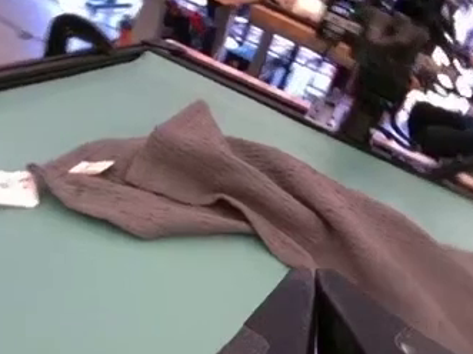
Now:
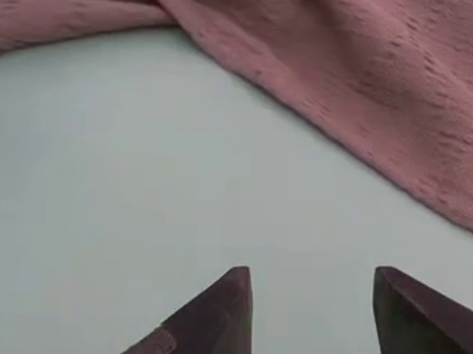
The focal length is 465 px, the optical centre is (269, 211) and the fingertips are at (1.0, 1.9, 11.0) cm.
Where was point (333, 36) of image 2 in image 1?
[346, 255]
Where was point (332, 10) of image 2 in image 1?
[346, 240]
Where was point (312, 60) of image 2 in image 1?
[334, 266]
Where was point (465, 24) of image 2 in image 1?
[426, 260]
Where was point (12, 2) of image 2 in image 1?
[165, 210]
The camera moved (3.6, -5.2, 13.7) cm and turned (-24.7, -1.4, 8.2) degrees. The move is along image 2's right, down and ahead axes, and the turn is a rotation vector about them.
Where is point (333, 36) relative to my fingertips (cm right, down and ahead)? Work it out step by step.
In image 1: (346, 255)
Lens distortion: small, but the parallax is too slight for a reliable depth
Depth ≈ 24.3 cm
Right of the camera ≈ 3.4 cm
Down from the camera ≈ -9.3 cm
From the fingertips = (right, down, depth) - fingertips = (3.4, -9.3, 24.3) - (1.0, 1.9, 11.0) = (2.4, -11.2, 13.3) cm
Would the fingertips close on that exact spot? no
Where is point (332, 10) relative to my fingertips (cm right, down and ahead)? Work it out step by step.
In image 1: (346, 240)
Lens distortion: small, but the parallax is too slight for a reliable depth
Depth ≈ 24.0 cm
Right of the camera = (x - centre x) × depth / focal length = (332 - 269) × 24.0 / 465 = 3.3 cm
Down from the camera = (y - centre y) × depth / focal length = (10 - 211) × 24.0 / 465 = -10.4 cm
From the fingertips = (right, down, depth) - fingertips = (3.3, -10.4, 24.0) - (1.0, 1.9, 11.0) = (2.3, -12.3, 13.0) cm
Would the fingertips close on that exact spot? no
